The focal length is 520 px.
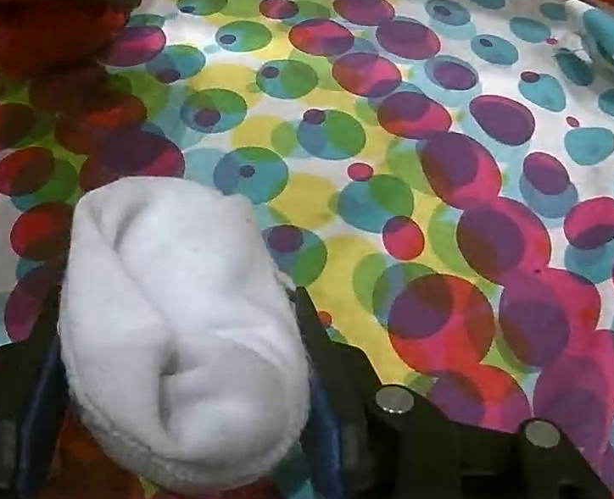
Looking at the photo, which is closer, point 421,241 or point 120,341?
point 120,341

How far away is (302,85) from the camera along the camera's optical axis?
0.641ft

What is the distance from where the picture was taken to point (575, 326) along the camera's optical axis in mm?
140

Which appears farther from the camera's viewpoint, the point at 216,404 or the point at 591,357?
the point at 591,357

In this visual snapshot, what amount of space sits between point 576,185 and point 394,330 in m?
0.095

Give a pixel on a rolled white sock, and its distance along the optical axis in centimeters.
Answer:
(179, 338), 8.1 centimeters

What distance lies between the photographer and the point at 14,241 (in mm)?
146

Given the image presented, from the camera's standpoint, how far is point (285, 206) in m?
0.163

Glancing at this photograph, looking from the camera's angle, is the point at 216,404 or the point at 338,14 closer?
the point at 216,404

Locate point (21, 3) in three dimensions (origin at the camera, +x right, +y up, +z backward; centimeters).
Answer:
(-10.7, 9.4, -16.2)

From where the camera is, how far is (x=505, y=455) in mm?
82

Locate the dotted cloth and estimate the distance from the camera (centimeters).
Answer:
[518,185], 17.5 centimeters

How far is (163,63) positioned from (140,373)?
0.158 m

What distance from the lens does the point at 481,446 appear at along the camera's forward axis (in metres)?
0.084

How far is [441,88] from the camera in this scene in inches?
7.89

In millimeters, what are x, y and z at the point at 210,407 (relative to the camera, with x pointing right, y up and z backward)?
(-14, -25, -79)

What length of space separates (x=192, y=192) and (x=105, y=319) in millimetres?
31

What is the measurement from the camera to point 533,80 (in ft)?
0.685

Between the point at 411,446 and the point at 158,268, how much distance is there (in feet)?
0.169
